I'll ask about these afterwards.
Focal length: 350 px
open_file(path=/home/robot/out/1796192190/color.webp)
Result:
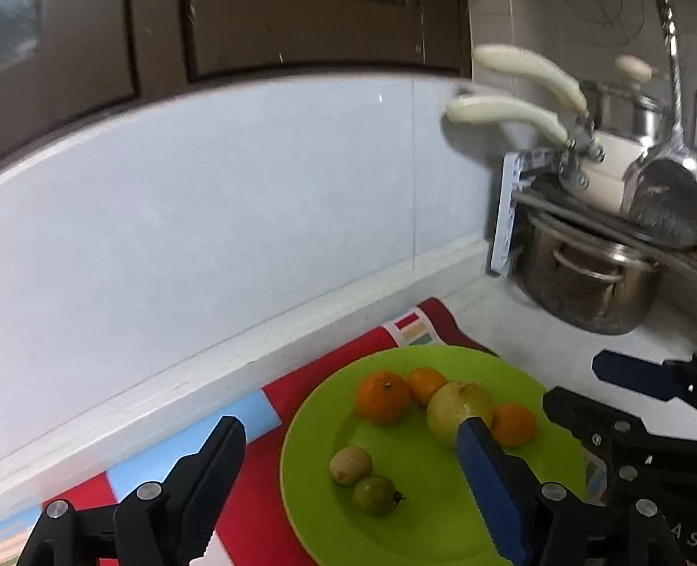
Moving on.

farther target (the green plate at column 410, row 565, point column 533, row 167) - Point column 533, row 167
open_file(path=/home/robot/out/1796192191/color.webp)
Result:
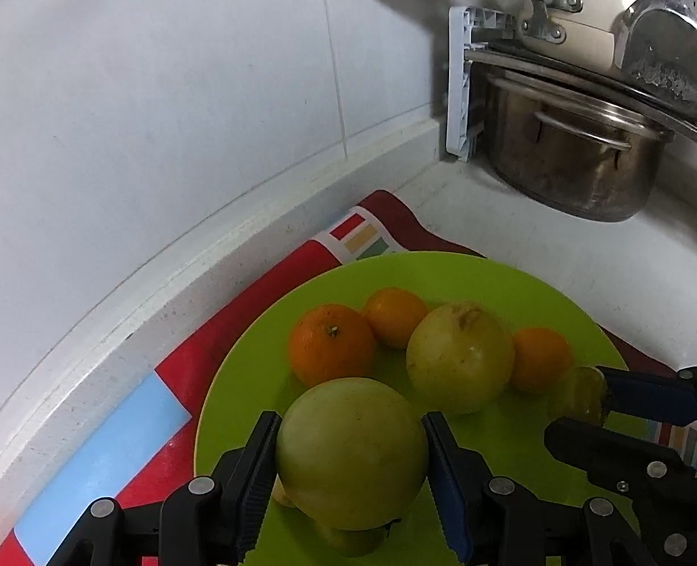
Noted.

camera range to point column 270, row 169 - 21.6cm
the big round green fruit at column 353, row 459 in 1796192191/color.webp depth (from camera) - 7.9cm
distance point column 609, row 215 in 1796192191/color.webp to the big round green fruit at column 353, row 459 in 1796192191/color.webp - 31.7cm
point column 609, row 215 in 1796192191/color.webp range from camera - 25.4cm
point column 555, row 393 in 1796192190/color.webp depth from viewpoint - 13.8cm
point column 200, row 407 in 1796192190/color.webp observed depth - 25.3cm
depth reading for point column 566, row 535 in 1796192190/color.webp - 4.8cm
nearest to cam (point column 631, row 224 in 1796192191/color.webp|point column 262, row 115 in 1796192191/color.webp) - Point column 262, row 115 in 1796192191/color.webp
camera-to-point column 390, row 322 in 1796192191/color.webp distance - 16.7cm
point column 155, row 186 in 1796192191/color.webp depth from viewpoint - 15.9cm
